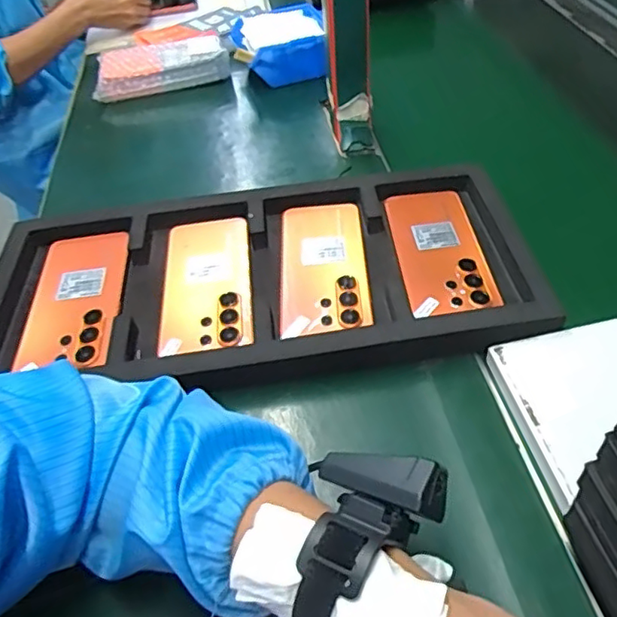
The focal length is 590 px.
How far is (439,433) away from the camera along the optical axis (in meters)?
0.435

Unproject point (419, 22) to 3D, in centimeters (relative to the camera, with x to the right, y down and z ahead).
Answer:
(20.0, -51.8, 100.5)

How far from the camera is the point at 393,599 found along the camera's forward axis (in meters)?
0.290

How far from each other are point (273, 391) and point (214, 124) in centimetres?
43.6

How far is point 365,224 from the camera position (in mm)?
577

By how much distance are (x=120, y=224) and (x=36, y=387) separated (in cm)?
25.9

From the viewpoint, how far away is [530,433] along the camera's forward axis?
0.420 m

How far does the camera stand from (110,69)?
0.811 meters

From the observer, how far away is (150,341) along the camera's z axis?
497 millimetres

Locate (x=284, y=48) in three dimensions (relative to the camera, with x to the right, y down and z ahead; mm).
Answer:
(-33, -354, 769)

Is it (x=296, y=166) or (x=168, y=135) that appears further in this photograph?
(x=168, y=135)

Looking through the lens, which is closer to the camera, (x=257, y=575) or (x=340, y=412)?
(x=257, y=575)

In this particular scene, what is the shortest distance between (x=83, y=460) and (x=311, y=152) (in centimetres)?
45.4

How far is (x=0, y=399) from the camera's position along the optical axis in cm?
34.1

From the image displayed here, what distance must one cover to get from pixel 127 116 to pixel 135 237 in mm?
357

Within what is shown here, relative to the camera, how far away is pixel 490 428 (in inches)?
17.36

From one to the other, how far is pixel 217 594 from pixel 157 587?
78 mm

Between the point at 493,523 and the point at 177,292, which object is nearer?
the point at 493,523

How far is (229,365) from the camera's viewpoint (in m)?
0.460

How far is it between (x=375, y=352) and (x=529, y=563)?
0.175 m

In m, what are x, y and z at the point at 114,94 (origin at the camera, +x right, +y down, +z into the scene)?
(-0.269, -0.300, 0.810)

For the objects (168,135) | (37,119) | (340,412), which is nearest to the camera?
(340,412)

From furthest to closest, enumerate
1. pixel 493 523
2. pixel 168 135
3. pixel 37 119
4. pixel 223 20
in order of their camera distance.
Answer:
pixel 37 119 > pixel 223 20 > pixel 168 135 > pixel 493 523
